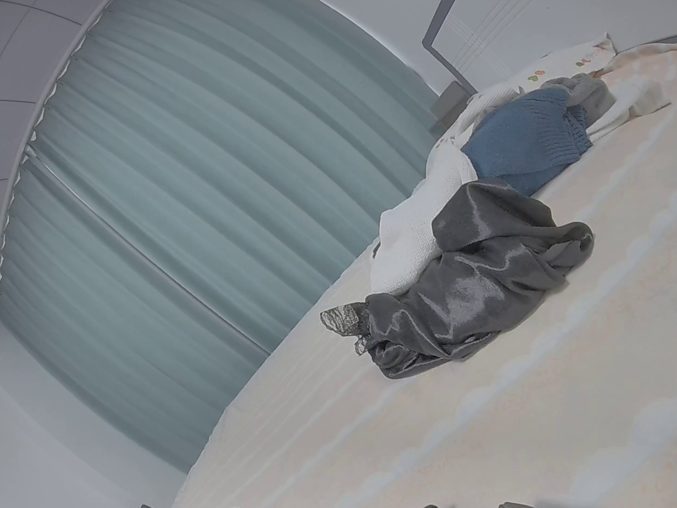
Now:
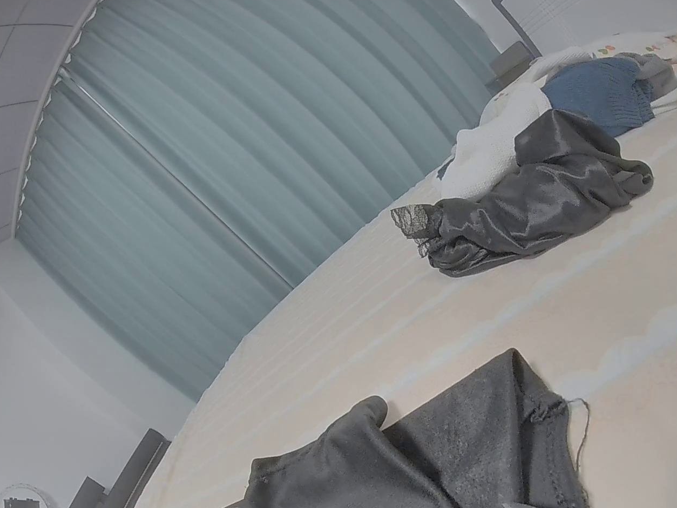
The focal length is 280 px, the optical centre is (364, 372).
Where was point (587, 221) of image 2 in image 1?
[515, 314]
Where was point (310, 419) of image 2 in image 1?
out of view
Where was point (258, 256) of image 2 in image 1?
[231, 326]
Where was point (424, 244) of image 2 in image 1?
[360, 341]
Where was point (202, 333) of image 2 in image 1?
[185, 406]
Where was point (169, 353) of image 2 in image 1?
[155, 428]
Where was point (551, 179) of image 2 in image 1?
[471, 272]
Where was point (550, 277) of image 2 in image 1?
[476, 394]
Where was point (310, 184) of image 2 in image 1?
[273, 252]
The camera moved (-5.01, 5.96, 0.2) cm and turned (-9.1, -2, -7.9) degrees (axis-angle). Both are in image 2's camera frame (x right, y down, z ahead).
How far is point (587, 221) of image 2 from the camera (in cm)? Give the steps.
Match in image 1: (515, 314)
Lens distortion: too large to triangulate
Depth by eye ≈ 15.3 cm
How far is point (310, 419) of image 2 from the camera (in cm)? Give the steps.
Match in image 1: out of view, so can't triangulate
Depth by eye ≈ 26.9 cm
